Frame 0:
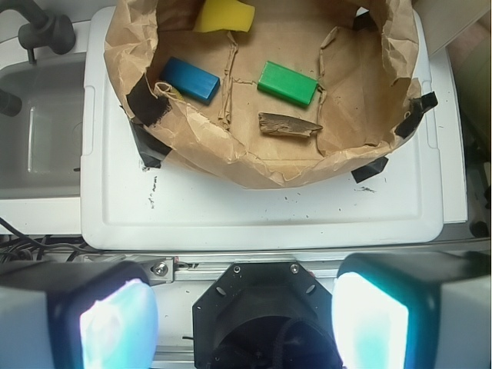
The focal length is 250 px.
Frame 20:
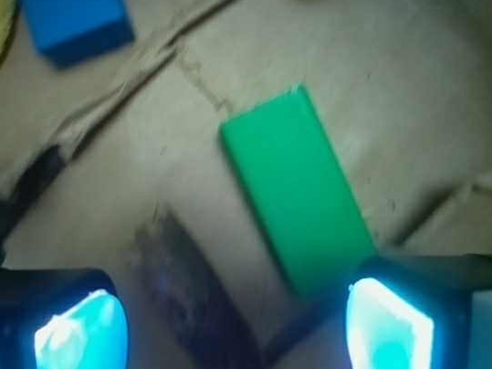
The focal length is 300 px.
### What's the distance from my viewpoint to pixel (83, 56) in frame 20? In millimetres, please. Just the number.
92

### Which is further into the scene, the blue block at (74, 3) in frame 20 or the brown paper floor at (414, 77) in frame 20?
brown paper floor

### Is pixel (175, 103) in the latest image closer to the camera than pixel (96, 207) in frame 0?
yes

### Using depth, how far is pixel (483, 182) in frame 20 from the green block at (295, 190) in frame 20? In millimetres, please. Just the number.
57

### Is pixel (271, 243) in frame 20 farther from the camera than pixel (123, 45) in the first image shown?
no

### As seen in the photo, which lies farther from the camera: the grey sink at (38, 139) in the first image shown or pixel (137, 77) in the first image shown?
grey sink at (38, 139) in the first image shown

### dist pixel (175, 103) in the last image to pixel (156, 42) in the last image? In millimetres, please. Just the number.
21

